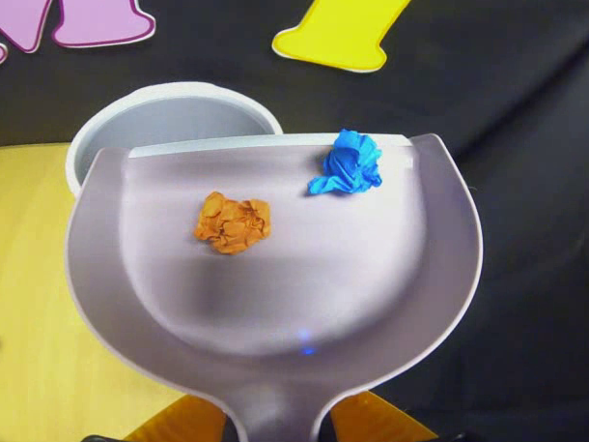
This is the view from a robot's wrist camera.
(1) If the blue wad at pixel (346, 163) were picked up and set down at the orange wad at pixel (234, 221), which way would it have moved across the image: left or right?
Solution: left
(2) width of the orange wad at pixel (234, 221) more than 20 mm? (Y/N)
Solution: Y
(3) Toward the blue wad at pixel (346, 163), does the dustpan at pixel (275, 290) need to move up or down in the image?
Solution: up
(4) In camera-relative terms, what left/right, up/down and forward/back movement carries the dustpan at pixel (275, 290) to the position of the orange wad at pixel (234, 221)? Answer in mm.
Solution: left 22 mm; up 41 mm; back 1 mm
